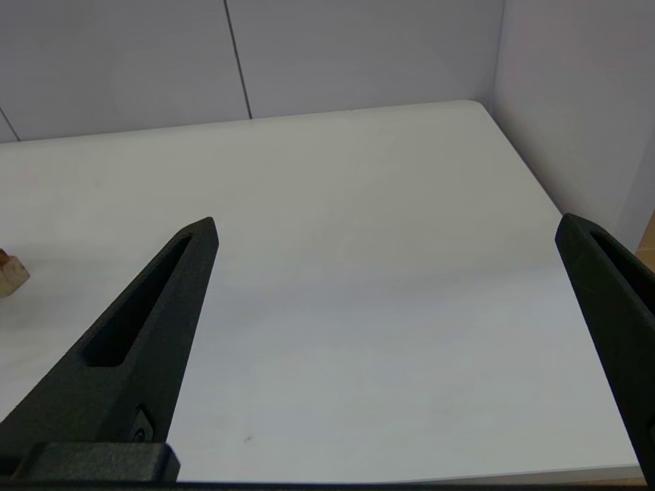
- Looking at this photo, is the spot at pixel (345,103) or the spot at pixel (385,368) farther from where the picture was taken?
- The spot at pixel (345,103)
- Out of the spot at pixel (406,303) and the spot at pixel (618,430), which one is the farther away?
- The spot at pixel (406,303)
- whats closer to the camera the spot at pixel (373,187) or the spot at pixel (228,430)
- The spot at pixel (228,430)
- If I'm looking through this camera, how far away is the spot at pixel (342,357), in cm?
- 32.3 cm
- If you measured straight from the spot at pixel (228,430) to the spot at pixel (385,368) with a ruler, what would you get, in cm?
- 11.3 cm
